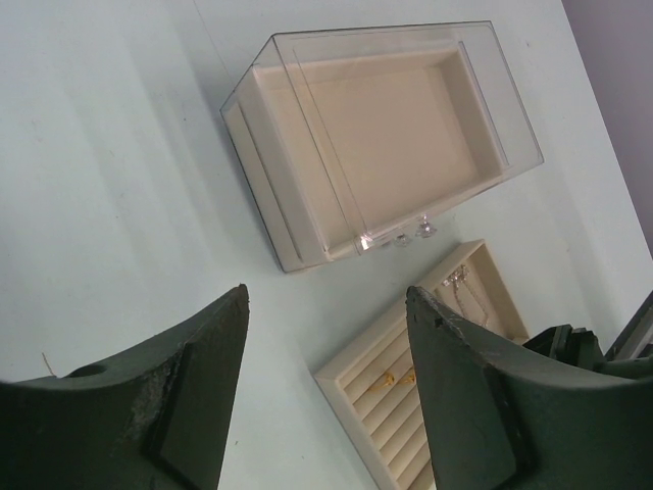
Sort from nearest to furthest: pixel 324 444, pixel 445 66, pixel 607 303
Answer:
pixel 324 444
pixel 445 66
pixel 607 303

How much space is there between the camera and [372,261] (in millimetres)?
365

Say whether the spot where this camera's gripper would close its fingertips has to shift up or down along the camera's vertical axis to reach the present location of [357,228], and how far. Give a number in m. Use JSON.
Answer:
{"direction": "up", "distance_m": 0.030}

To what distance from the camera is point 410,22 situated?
1.476 ft

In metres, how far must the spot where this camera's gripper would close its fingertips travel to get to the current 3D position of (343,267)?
0.198

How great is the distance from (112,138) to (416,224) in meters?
0.236

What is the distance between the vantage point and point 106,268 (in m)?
0.248

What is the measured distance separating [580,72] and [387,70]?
0.524 meters

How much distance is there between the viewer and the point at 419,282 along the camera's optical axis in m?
0.392

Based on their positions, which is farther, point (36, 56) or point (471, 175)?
point (471, 175)

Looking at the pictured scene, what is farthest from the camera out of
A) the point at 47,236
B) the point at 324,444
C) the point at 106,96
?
the point at 324,444

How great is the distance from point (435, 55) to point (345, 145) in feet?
0.454

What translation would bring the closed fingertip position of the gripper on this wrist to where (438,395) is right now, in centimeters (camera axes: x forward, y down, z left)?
(-4.2, 2.2, -3.1)

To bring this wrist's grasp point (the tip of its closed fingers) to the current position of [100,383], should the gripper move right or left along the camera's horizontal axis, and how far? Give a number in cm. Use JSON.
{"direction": "left", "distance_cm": 3.4}

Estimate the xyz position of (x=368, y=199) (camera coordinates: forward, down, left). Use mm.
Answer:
(313, -38, -30)

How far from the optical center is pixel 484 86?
0.372m

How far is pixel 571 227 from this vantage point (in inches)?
22.75

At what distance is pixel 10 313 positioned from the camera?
0.219m

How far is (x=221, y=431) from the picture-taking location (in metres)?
0.114

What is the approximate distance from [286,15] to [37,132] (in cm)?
22.8

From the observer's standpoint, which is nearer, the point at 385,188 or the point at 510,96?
the point at 385,188

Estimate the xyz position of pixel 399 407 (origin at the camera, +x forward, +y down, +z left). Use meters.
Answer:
(0.338, 0.136, -0.059)

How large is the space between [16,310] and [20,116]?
11.5cm

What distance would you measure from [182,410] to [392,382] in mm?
264

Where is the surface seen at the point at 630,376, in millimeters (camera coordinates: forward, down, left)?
(269, 87, -205)

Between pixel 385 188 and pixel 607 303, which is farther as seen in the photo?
pixel 607 303

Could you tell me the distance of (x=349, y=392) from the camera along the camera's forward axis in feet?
1.031
